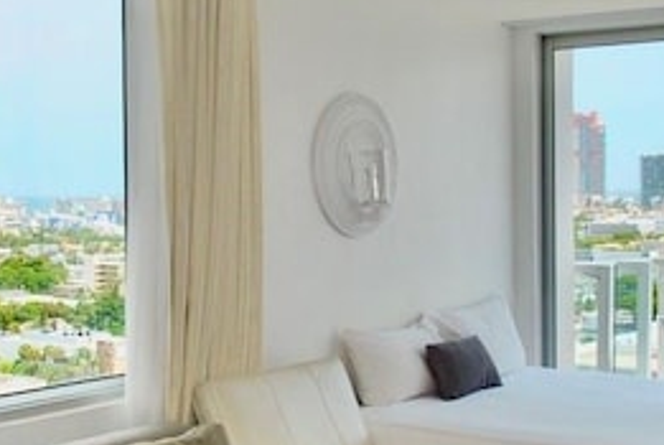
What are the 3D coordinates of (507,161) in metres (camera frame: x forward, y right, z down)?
(7.25, 1.04, -0.36)

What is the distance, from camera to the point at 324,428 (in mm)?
4817

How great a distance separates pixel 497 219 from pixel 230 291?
2746mm

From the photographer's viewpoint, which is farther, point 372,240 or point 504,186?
point 504,186

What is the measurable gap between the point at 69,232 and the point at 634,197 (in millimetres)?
3739

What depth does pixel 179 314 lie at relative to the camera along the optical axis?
4.51 m

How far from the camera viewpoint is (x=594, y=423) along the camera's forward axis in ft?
16.8

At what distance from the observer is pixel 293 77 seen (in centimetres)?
538

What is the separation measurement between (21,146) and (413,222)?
8.37 ft

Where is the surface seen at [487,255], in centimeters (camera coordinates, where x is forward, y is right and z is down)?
(698, 89, 19)

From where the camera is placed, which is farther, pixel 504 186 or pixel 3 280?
pixel 504 186

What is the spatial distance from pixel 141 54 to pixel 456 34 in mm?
2607

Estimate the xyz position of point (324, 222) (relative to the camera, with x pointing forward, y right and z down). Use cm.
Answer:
(557, -4, 0)

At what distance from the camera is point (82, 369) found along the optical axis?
14.8ft

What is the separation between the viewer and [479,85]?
6.91 metres

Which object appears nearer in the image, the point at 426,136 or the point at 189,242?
the point at 189,242

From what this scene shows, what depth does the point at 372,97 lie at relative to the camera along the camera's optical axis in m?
5.93

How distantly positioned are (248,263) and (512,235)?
2.83 meters

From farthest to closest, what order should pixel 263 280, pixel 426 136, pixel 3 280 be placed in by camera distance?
pixel 426 136, pixel 263 280, pixel 3 280

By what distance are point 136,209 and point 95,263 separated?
10.3 inches

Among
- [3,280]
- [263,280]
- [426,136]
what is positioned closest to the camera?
[3,280]

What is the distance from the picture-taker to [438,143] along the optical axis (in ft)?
21.3

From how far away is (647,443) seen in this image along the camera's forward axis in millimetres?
4723
